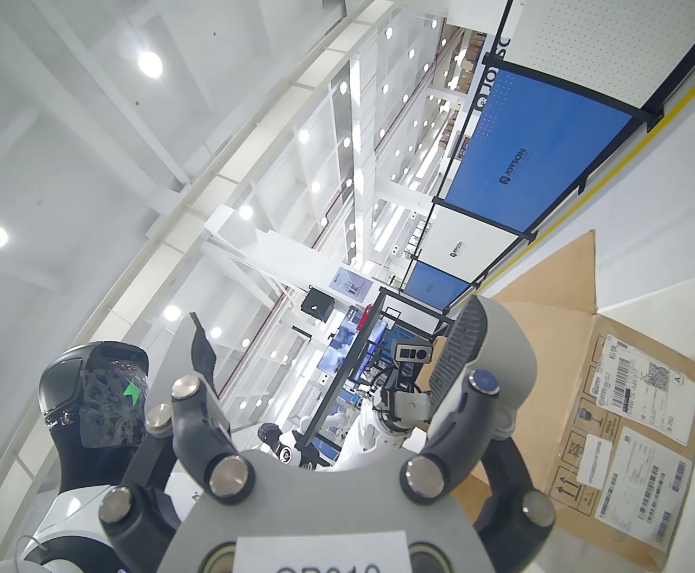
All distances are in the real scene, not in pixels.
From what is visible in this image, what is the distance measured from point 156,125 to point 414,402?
502.4 cm

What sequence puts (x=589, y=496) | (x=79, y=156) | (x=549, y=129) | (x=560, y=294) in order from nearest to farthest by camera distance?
(x=589, y=496) < (x=560, y=294) < (x=549, y=129) < (x=79, y=156)

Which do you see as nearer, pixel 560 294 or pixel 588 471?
pixel 588 471

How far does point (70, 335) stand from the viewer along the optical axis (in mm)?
3868

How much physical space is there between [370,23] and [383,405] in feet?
22.854

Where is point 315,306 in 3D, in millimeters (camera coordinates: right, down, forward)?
(-432, 379, 4561)

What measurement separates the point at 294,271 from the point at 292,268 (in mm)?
44

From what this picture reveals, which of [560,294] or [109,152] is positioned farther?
[109,152]

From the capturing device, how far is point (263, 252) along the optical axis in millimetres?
4665

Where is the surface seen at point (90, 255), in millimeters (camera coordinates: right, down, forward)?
(-3736, -474, 3778)

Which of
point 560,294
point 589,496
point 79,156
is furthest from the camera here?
point 79,156

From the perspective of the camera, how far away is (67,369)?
43.7cm

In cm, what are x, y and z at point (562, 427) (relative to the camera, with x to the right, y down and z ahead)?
(23.7, 14.9, 26.4)

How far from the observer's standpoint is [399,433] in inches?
16.49

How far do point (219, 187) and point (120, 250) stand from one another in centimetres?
188.4

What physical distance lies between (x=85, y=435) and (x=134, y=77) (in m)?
4.734

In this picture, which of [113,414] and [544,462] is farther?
[113,414]

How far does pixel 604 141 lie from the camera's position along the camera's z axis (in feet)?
5.476

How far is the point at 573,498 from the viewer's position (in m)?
0.242

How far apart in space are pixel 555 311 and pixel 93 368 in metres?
0.758

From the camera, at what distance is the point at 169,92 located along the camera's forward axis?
141.79 inches

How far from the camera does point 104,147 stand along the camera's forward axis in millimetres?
3301

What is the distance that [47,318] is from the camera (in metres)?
3.571
